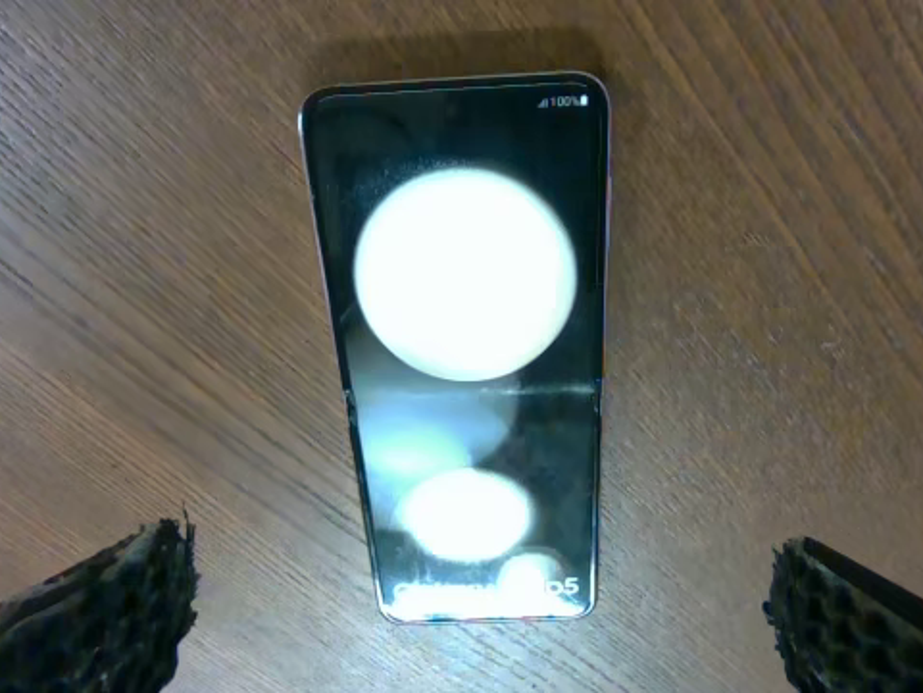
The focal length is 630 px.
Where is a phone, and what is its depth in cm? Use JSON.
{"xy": [458, 164], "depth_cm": 14.6}
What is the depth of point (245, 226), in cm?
16.1
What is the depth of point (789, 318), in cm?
17.0
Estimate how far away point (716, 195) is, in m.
0.16
